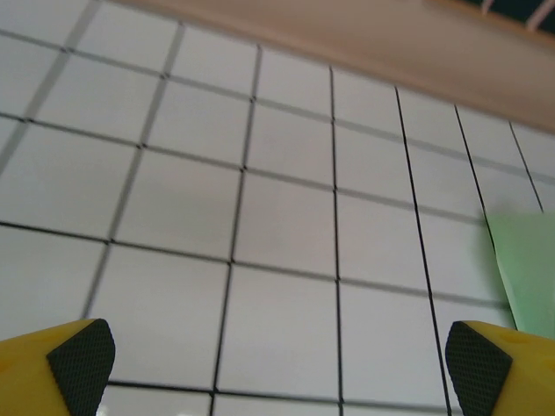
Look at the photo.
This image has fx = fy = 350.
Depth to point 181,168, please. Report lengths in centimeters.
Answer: Roughly 33.0cm
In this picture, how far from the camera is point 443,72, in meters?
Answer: Roughly 0.509m
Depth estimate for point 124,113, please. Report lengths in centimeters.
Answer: Roughly 34.1cm
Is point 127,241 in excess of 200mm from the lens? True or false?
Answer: True
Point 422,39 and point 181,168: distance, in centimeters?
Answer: Roughly 37.3cm
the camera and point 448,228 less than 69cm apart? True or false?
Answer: True
